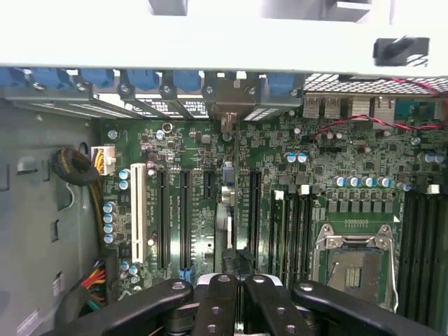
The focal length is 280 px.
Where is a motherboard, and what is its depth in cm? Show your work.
Pixel: (315, 196)
Opposite edges: (103, 196), (405, 211)
Apparent span = sqrt((405 - 103)^2 + (211 - 196)^2) = 302 px
True span: about 27.6 cm
Depth = focal length * true span / apparent span = 280 * 27.6 / 302 = 25.6 cm
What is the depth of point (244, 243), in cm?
25.0
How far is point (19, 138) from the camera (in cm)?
15.2
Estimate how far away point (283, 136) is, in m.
0.24
